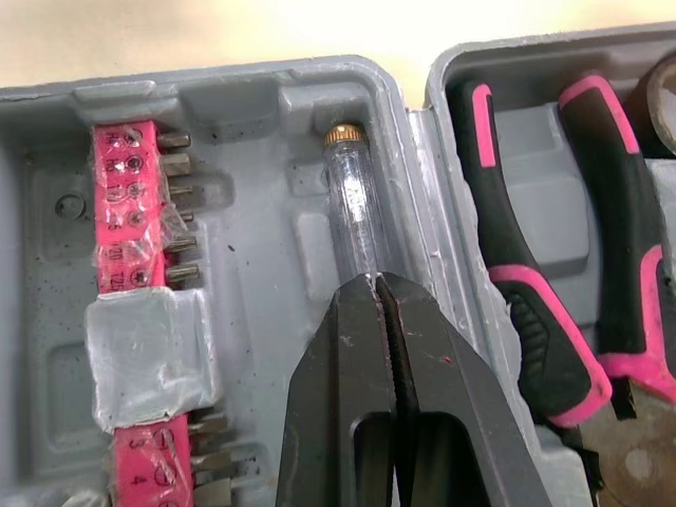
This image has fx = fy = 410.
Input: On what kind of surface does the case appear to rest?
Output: The case rests on a pale, light-coloured surface.
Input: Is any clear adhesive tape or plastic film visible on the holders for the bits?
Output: Yes, it is.
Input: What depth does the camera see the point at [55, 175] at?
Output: 117 mm
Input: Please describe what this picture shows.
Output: The picture shows a dark gripper reaching into an open grey plastic tool case that holds screwdriver bits in pink holders, a clear tube-shaped item with a gold-coloured end, and black and pink tool handles.
